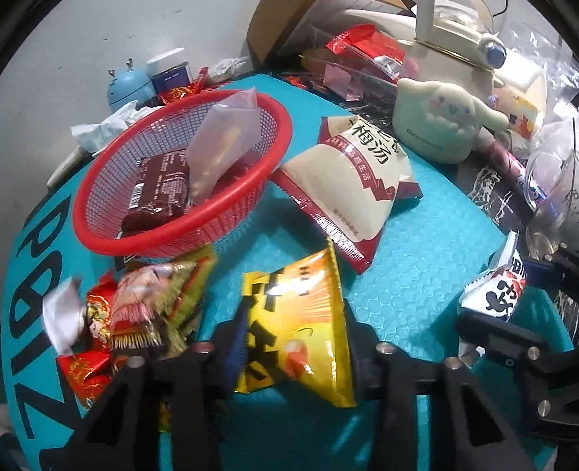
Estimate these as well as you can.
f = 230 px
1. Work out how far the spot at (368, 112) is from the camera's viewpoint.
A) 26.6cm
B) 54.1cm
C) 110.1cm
A)
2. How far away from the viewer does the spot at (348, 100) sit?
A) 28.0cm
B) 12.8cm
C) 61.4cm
A)
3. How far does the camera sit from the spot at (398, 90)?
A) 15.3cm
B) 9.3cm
A)
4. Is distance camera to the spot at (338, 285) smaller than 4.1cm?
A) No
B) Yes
A)
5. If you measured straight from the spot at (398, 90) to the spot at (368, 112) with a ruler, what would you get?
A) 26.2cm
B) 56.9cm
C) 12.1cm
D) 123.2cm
C)
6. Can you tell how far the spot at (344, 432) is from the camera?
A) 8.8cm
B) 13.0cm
A)
